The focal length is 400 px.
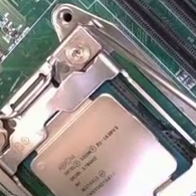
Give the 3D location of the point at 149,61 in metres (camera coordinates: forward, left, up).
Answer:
(0.147, -0.017, 0.012)

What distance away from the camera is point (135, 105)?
0.15 metres

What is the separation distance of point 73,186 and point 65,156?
13 millimetres

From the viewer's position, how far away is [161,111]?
145 millimetres

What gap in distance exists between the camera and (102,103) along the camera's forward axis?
5.75 inches

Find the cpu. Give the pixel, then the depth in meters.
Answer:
(103, 163), 0.149 meters

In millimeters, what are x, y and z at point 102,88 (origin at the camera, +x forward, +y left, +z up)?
(146, -1, 3)

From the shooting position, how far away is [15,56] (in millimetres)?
153

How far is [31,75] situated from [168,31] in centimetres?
5.1

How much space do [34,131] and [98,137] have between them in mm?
24

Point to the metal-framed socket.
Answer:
(21,110)

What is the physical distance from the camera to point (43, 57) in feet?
0.50

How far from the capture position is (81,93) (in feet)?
0.48

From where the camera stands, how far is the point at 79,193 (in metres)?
0.15

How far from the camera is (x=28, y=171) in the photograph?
0.15 m
